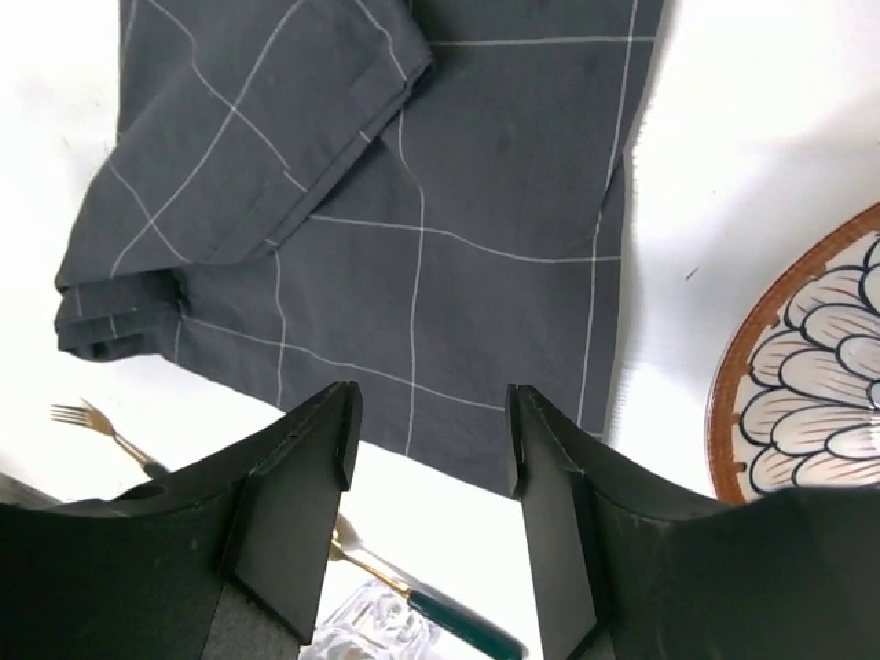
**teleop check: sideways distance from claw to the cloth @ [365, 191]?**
4.0 centimeters to the left, more or less.

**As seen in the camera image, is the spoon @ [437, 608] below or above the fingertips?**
The spoon @ [437, 608] appears below the fingertips in the camera image.

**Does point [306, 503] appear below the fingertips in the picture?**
Yes.

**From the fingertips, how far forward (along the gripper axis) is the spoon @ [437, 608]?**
0.5 centimeters or so.

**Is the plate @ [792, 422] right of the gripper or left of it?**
right

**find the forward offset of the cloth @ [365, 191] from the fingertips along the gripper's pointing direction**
About 14.8 centimeters, forward only.

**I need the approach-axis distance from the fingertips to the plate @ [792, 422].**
Something like 2.7 centimeters.

